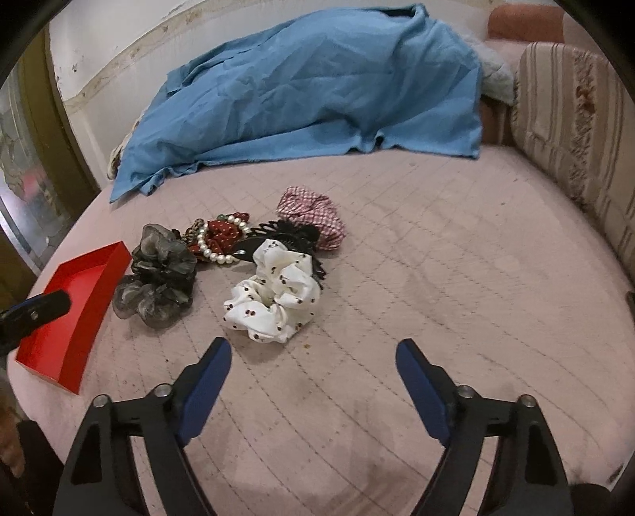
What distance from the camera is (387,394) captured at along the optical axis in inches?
5.90

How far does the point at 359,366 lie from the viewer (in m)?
0.168

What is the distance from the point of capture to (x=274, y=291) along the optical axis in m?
0.187

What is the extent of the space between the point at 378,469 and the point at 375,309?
128 mm

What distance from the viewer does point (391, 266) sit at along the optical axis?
229 mm

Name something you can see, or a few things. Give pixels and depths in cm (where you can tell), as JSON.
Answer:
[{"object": "pearl bracelet", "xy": [207, 251]}, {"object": "pink quilted mattress", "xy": [436, 278], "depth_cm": 21.0}, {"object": "sheer grey scrunchie", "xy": [158, 278], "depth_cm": 21.3}, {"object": "red checked scrunchie", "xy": [313, 216], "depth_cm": 24.0}]

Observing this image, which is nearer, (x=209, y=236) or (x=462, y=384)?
(x=462, y=384)

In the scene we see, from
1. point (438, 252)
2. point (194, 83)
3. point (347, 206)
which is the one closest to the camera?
point (438, 252)

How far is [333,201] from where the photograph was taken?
0.317 meters

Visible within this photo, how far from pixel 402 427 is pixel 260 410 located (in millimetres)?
101

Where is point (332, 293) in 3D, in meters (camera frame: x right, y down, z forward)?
(0.017, 0.019, 0.218)

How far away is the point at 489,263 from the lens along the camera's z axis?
0.679 ft

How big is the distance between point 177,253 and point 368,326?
7.41 inches

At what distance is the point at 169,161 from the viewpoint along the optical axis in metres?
0.508

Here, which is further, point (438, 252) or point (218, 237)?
point (218, 237)

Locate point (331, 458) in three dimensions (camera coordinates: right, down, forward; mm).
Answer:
(11, 120, 124)

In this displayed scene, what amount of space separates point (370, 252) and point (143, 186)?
0.585 m

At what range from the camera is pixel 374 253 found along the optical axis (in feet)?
0.800
